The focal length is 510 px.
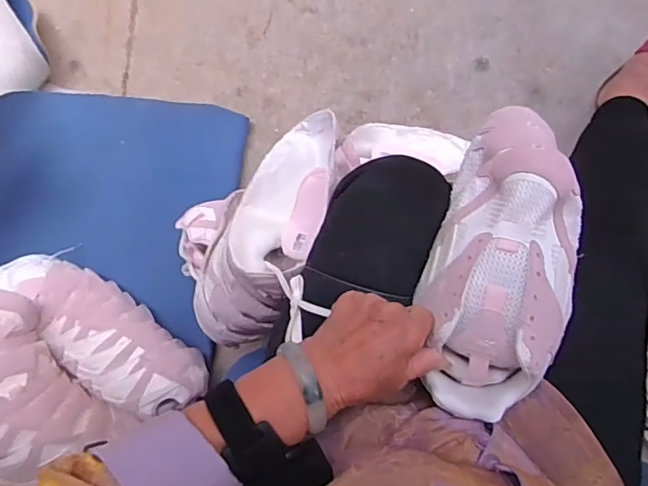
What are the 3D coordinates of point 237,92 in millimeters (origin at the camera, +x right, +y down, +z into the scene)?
(-152, -266, 922)

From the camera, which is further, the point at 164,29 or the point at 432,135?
the point at 164,29

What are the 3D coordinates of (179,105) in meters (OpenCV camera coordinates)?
(-0.254, -0.244, 0.929)

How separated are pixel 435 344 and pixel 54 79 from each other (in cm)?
91.9

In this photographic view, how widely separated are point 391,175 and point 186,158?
595 millimetres

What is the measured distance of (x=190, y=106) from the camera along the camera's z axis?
929 mm

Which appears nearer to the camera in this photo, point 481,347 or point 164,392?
point 481,347

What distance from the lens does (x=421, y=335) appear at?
0.38 m

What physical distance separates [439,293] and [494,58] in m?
0.57

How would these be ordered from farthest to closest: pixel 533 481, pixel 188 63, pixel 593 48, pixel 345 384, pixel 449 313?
pixel 188 63
pixel 593 48
pixel 449 313
pixel 345 384
pixel 533 481

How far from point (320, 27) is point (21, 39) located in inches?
19.92

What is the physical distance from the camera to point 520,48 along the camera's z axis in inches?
32.11

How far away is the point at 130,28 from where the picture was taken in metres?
0.97

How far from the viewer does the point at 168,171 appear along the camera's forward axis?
3.235ft

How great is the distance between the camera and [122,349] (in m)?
0.81

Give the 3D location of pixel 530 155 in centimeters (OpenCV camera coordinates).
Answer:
(16.7, -7.1, 40.3)

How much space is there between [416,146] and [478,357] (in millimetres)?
458

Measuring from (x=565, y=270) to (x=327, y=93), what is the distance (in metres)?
0.59

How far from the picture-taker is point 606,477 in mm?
401

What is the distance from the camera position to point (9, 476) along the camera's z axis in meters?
0.75

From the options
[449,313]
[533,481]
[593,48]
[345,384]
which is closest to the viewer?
[533,481]

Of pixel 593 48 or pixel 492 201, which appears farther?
pixel 593 48

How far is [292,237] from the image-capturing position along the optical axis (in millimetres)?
641
